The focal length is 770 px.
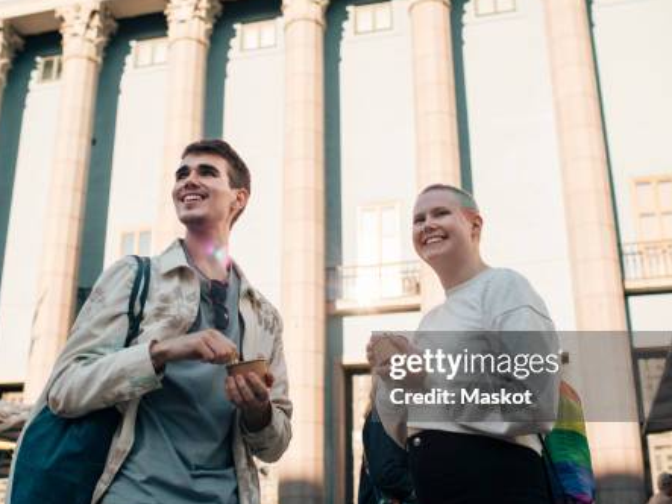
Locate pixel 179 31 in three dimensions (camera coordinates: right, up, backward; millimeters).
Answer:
(-4633, 6535, -22710)

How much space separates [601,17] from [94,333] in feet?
72.3

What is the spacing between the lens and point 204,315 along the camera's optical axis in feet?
8.32

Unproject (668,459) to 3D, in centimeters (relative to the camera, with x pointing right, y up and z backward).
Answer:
(766, -479, -1815)

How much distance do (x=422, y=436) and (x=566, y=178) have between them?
17.5m

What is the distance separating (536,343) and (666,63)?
68.1 ft

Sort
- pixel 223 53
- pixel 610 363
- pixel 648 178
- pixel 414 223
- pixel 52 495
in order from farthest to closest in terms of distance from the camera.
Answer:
pixel 223 53
pixel 648 178
pixel 610 363
pixel 414 223
pixel 52 495

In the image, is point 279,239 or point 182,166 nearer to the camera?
point 182,166

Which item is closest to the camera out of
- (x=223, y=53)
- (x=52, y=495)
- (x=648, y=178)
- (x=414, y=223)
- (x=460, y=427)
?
(x=52, y=495)

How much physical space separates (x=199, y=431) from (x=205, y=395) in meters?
0.11

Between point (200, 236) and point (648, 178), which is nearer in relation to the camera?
point (200, 236)

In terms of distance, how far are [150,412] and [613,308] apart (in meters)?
16.9

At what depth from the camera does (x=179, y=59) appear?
22.5 m

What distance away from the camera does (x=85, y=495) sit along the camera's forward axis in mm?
2072

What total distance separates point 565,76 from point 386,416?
18.5m

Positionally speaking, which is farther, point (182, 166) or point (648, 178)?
point (648, 178)

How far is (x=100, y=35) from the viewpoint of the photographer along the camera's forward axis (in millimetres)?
23862

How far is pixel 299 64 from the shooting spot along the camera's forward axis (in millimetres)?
21474

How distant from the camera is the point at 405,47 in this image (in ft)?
74.7

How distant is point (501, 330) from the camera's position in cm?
246

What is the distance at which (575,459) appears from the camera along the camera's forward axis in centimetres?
249

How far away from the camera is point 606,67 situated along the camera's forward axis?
21.1 metres

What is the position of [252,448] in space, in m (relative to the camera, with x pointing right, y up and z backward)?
(-0.27, -0.64, -2.48)
